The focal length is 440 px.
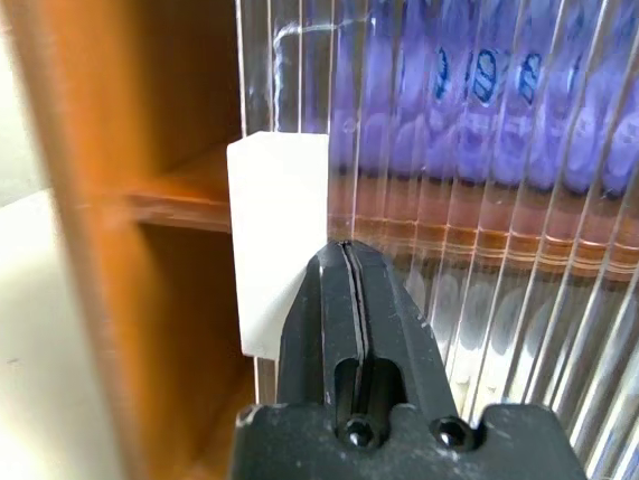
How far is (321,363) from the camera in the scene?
6.8 centimetres

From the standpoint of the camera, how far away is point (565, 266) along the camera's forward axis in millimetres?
118

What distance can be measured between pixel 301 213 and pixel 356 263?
1.7 centimetres

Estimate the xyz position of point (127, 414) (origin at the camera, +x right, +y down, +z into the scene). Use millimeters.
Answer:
(-67, 61, 154)

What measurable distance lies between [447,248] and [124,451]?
0.470 feet

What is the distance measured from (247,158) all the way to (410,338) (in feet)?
0.17

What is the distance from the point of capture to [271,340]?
0.359 ft

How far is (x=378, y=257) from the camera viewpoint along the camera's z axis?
0.10m

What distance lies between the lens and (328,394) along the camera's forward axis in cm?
6.3

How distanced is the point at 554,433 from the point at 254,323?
0.222ft

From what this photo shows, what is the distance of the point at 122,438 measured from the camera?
0.16 m

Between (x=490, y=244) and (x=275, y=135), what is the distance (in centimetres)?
6.5

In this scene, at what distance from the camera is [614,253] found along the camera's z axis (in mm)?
113

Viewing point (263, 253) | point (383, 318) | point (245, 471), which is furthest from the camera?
point (263, 253)

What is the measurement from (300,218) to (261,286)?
0.02 metres

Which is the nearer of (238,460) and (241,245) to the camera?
(238,460)

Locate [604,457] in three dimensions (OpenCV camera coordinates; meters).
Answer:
(0.085, 0.065, 0.132)

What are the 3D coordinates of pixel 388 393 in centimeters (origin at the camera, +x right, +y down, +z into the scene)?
(1.1, 2.4, 6.9)

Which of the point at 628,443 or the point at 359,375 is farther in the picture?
the point at 628,443

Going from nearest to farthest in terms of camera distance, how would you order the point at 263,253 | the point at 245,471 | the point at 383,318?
the point at 245,471, the point at 383,318, the point at 263,253

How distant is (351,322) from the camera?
0.07m

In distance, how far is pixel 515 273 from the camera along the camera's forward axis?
12.2cm
